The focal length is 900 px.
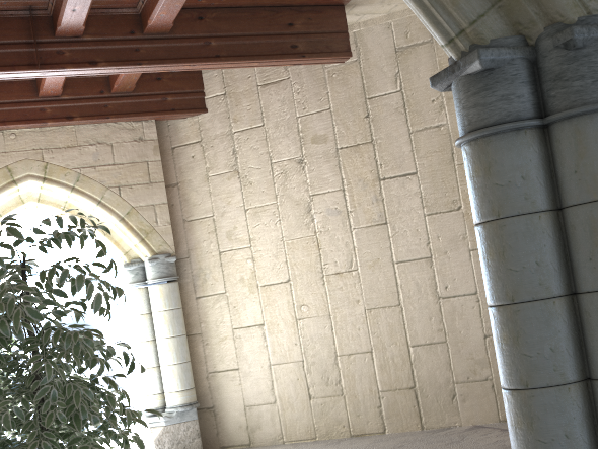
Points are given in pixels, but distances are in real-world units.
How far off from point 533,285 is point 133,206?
5.76m

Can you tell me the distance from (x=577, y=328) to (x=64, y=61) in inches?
180

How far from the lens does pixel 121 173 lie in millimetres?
7745

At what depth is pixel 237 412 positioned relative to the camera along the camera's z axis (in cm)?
777

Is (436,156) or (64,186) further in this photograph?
(64,186)

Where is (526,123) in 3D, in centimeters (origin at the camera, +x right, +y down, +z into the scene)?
(60, -27, 237)

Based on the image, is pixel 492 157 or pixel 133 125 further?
pixel 133 125

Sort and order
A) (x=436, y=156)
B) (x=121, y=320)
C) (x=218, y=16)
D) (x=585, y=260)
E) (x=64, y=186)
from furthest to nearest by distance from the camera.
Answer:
(x=121, y=320) > (x=64, y=186) > (x=436, y=156) > (x=218, y=16) > (x=585, y=260)

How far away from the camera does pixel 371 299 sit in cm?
729

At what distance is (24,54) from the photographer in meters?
6.01

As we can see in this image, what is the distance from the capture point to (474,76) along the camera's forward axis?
7.99 feet

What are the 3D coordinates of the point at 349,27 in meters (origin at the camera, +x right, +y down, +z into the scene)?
(0.41, -1.60, 7.41)

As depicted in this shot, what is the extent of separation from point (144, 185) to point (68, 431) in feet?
15.4

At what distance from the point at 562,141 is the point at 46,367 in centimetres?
175

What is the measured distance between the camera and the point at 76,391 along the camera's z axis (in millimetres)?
2977

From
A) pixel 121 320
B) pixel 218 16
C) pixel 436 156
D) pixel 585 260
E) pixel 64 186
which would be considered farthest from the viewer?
pixel 121 320

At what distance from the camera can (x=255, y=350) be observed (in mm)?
7713

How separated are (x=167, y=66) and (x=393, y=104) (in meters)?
1.89

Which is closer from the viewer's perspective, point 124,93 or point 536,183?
point 536,183

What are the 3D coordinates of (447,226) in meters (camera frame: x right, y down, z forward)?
(1.17, 0.02, 7.04)

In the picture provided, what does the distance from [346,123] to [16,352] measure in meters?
4.50

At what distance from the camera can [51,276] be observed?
3.11m

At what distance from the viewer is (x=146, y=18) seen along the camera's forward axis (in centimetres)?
613
